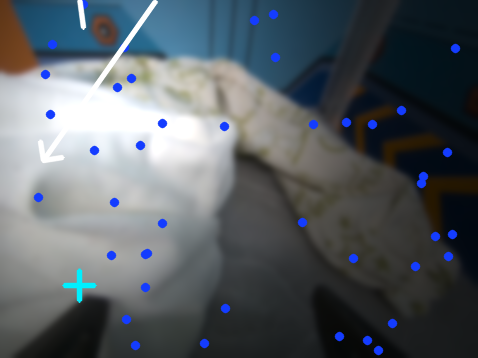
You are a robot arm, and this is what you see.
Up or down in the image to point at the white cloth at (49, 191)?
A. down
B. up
B
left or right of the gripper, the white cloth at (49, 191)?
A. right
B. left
B
